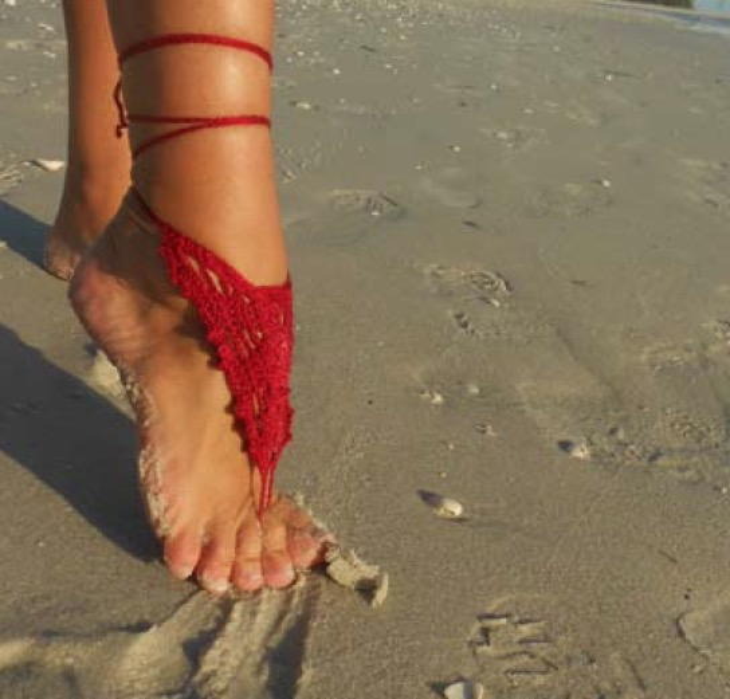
- Please check if the shell fragment near (442, 505)'s width goes beyond 1 in.
- No.
- longest dimension the shell fragment near (442, 505)
Measure in inches.
- Around 1 in.
